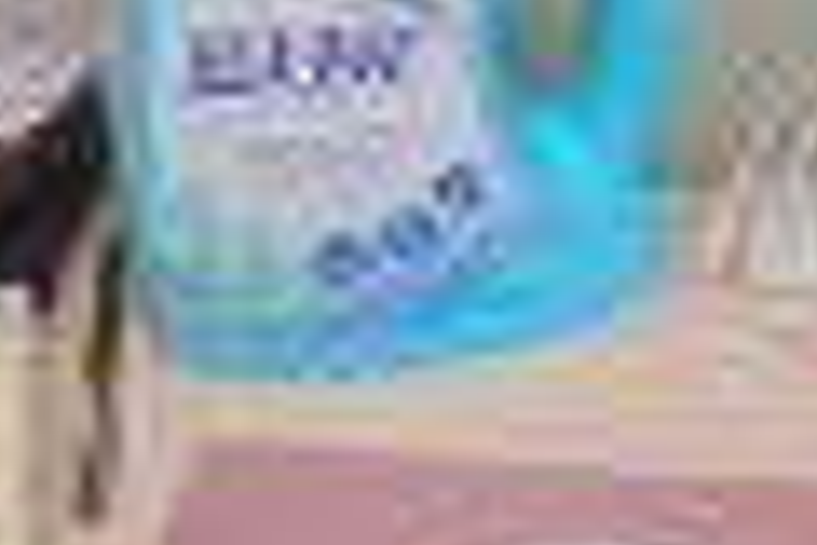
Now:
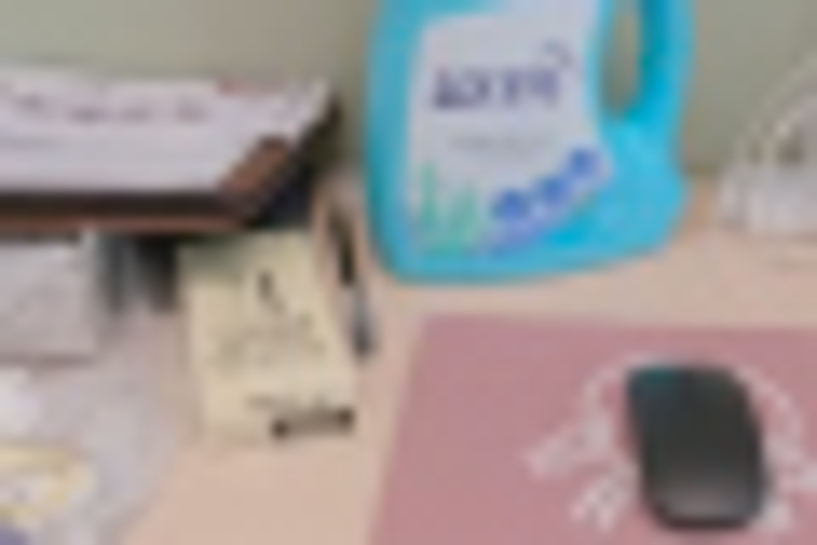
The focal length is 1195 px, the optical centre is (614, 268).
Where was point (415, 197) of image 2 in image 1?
[178, 244]
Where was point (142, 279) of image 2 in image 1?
out of view
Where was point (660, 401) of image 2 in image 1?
out of view
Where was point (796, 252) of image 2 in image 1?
out of view
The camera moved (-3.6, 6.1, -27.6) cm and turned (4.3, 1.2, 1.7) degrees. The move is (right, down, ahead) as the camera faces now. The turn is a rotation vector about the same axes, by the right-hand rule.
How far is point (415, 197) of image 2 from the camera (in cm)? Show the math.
Same point in image 1: (178, 244)
Lens distortion: too large to triangulate
Depth by eye ≈ 62.8 cm
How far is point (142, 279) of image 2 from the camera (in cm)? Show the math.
Same point in image 1: out of view, so can't triangulate
Depth by eye ≈ 63.0 cm
